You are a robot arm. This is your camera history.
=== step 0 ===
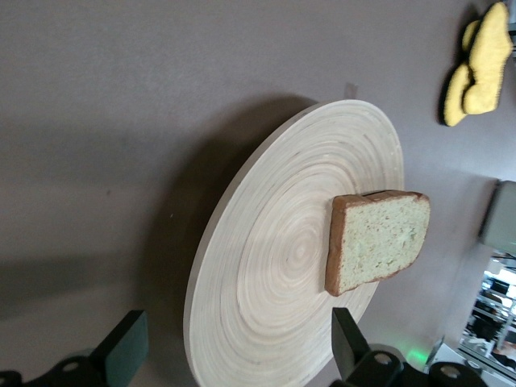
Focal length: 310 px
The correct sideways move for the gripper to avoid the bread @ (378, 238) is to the left.
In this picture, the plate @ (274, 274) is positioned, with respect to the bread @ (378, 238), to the left.
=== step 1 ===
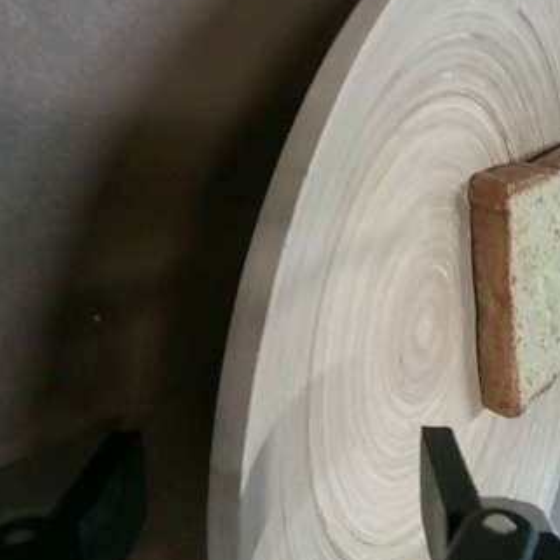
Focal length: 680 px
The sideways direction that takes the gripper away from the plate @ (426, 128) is left.
